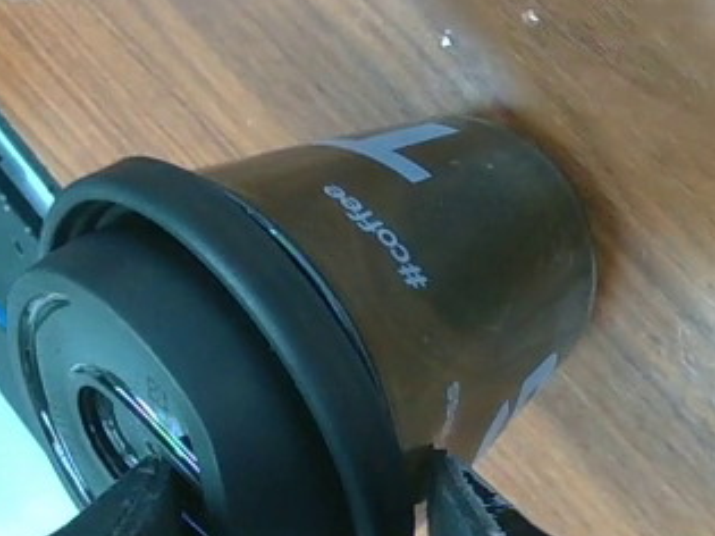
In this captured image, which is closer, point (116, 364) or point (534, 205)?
point (116, 364)

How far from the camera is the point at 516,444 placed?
0.235 m

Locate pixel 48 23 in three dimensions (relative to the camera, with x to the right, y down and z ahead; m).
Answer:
(-0.105, -0.082, 0.306)

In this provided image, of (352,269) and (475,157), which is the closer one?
(352,269)

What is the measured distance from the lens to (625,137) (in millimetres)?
188

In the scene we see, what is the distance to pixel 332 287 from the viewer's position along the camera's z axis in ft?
0.416

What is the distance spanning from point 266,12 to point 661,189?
0.113 m

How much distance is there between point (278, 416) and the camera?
0.397ft

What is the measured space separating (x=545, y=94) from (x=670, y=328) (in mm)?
57

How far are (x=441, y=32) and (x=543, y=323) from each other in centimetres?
7.5

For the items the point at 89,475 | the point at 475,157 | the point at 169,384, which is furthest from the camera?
the point at 475,157

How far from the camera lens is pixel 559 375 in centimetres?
21.9

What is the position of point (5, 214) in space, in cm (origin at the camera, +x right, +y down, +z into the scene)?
(-14.7, -2.2, 37.0)

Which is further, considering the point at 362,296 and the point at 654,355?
the point at 654,355

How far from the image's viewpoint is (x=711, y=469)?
0.656ft

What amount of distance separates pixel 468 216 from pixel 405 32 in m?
0.071

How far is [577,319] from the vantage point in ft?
0.626

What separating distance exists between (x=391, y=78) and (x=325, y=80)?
0.071 ft

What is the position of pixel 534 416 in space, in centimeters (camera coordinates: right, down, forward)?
(4.5, 3.8, 22.8)

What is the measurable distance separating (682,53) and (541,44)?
0.097ft

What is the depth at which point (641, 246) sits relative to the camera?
0.193 metres

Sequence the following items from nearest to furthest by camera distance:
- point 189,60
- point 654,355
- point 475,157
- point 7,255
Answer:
point 475,157, point 654,355, point 189,60, point 7,255

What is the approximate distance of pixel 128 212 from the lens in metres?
0.141
